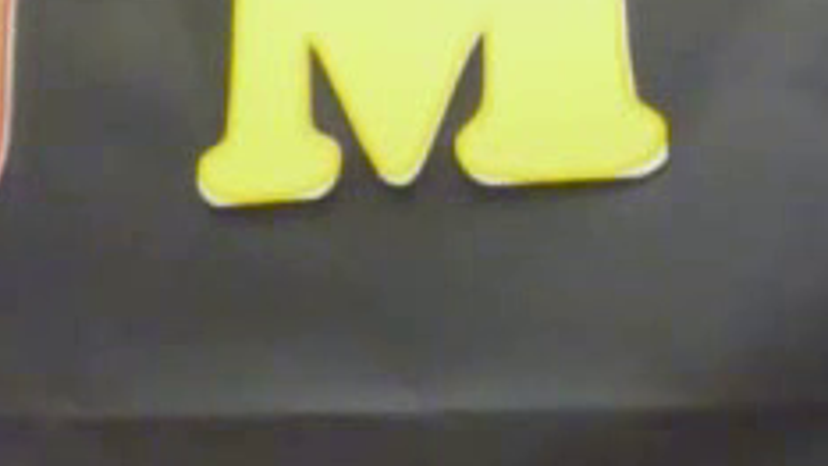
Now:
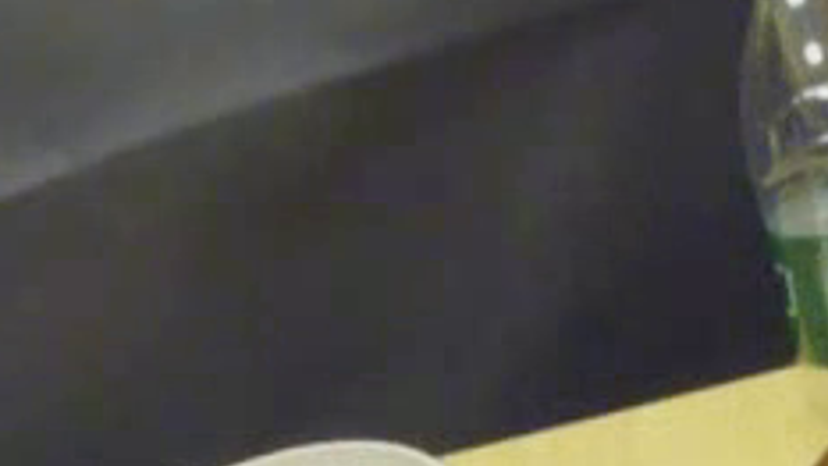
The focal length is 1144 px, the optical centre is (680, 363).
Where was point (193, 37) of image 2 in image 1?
[551, 339]
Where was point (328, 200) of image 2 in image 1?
out of view
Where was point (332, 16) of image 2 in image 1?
[664, 354]
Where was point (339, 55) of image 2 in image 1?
[660, 385]
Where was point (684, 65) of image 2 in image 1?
out of view
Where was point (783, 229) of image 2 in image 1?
out of view
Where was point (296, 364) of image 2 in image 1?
out of view
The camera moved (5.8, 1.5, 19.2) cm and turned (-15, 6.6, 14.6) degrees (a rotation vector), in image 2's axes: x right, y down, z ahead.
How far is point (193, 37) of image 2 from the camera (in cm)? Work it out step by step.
Match in image 1: (551, 339)
Lens distortion: too large to triangulate
Depth ≈ 56.0 cm
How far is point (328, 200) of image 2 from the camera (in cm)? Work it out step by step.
Match in image 1: out of view, so can't triangulate
Depth ≈ 60.3 cm
